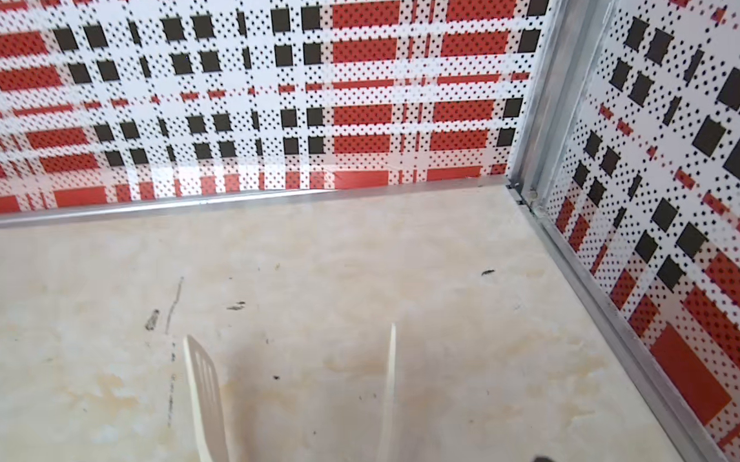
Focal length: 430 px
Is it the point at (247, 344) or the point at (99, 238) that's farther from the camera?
point at (99, 238)
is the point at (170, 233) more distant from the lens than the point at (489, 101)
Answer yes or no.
no
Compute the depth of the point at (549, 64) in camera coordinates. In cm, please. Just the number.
48.7
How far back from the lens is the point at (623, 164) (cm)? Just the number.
44.3
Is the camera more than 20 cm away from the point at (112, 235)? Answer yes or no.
yes
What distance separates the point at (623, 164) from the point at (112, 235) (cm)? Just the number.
51.4
